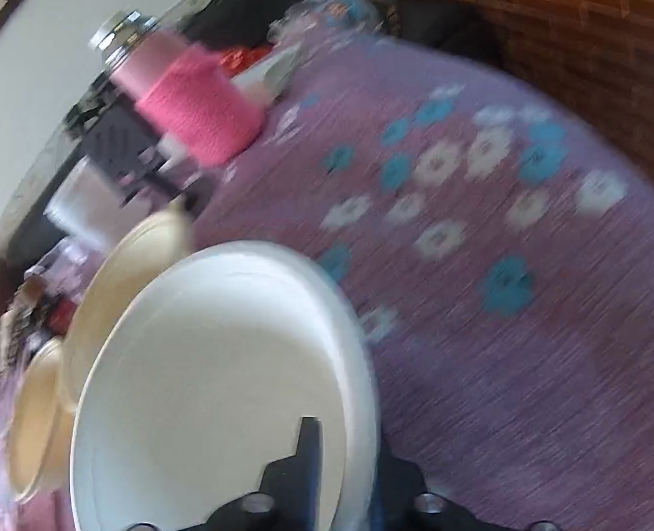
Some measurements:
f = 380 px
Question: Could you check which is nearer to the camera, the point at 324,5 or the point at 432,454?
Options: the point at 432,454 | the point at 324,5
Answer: the point at 432,454

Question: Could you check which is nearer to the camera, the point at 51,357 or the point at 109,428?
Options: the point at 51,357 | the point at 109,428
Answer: the point at 109,428

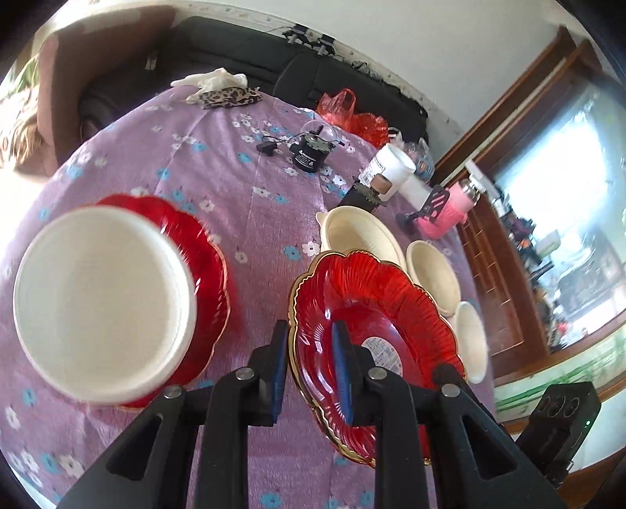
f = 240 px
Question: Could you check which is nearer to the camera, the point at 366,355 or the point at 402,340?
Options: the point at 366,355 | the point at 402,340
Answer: the point at 366,355

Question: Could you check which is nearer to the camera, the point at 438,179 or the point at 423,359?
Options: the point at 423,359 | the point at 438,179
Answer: the point at 423,359

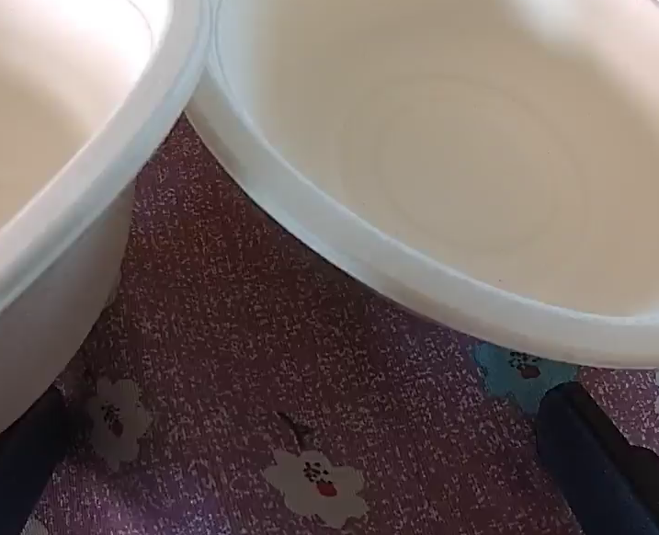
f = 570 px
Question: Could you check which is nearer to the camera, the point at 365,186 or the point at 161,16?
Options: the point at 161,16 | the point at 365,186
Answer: the point at 161,16

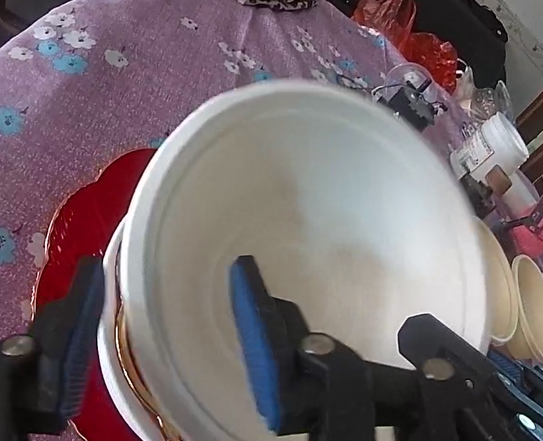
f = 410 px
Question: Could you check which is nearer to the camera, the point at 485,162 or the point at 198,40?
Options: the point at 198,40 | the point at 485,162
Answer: the point at 198,40

